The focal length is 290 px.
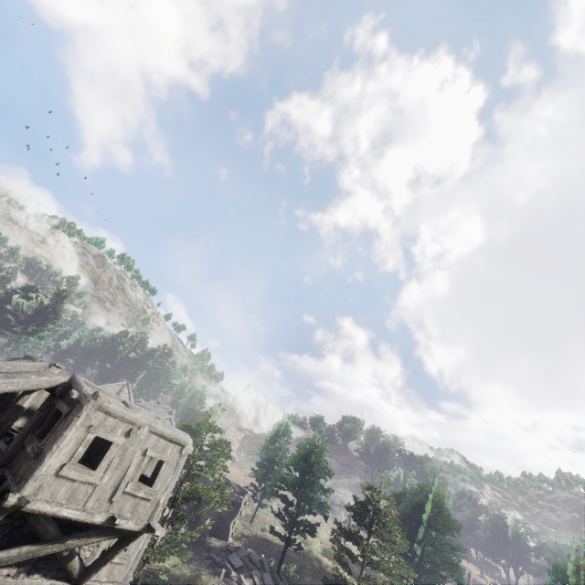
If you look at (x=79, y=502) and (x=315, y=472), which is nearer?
(x=79, y=502)

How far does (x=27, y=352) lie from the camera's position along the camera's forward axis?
50.3 m

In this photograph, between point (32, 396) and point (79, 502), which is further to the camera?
point (32, 396)

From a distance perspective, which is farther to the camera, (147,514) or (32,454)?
(147,514)

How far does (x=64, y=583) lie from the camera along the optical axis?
10.4 meters

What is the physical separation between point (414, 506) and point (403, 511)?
43.1 inches

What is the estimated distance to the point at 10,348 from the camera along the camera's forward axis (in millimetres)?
39938

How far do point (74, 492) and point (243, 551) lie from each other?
69.3ft

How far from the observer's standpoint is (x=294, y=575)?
2514 cm

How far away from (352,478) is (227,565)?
66946mm

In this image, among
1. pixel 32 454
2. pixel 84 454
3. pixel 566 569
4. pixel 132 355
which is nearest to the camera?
pixel 32 454

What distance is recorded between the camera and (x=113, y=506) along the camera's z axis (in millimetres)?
9938

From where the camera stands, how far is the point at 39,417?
33.2ft

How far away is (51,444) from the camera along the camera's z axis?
8.77 m

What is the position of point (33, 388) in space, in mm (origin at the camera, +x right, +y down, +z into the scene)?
(-8915, 3317, 10062)

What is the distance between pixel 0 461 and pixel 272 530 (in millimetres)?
21758

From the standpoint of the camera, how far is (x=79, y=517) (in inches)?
356

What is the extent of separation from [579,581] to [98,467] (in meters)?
28.7

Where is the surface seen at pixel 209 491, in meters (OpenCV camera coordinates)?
(-4.57, 10.98, 16.16)

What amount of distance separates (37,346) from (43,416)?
55.0m

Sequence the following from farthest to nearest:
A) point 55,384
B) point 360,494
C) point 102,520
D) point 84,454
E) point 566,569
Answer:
point 360,494, point 566,569, point 84,454, point 55,384, point 102,520

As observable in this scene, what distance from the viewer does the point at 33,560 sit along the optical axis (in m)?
9.77

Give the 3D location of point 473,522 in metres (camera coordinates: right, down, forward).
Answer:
(39.21, 49.93, 63.53)
